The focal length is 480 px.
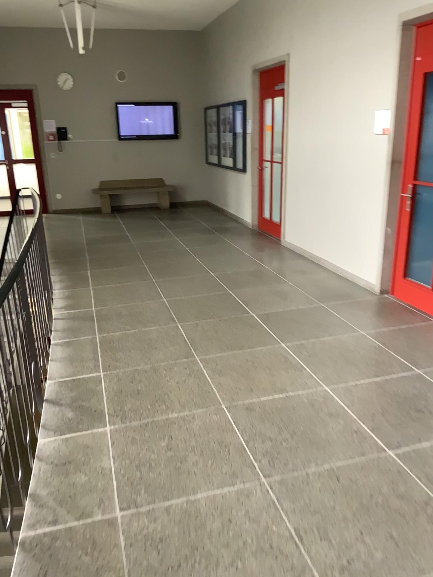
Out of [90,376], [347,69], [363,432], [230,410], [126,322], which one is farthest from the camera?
[347,69]

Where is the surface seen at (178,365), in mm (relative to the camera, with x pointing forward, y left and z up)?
(3451, 269, -597)

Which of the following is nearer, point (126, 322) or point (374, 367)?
point (374, 367)

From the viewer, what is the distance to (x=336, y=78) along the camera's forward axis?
488 centimetres

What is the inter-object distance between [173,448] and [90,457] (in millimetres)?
432

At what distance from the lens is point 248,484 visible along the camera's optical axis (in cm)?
228

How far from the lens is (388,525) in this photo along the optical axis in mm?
2018

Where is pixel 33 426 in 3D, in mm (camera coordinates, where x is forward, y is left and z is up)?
(2621, 992, -785)

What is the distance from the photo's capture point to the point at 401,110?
411 cm

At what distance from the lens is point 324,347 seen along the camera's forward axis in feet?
12.0

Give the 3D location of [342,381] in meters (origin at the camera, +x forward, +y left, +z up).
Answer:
(3.17, -0.84, -0.65)

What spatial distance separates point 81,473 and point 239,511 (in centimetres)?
81

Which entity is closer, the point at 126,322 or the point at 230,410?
the point at 230,410

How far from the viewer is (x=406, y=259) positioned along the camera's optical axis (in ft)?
14.4

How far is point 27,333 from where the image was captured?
259 cm

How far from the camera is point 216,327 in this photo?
410 centimetres

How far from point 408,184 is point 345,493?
2.92 metres

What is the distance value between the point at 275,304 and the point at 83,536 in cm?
290

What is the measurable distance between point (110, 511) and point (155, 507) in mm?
199

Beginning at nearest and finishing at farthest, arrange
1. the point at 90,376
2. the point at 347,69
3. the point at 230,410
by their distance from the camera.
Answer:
the point at 230,410, the point at 90,376, the point at 347,69

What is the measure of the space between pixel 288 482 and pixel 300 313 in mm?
2176

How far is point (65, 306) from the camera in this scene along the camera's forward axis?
4664mm

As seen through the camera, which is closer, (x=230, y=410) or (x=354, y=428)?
(x=354, y=428)
